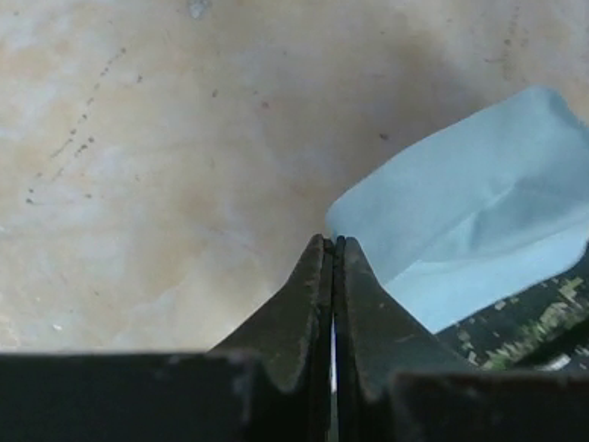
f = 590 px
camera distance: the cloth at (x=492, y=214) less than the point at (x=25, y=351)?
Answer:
Yes
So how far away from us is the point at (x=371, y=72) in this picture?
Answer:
The depth is 0.238 metres.
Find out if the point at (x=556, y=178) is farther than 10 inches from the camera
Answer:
No
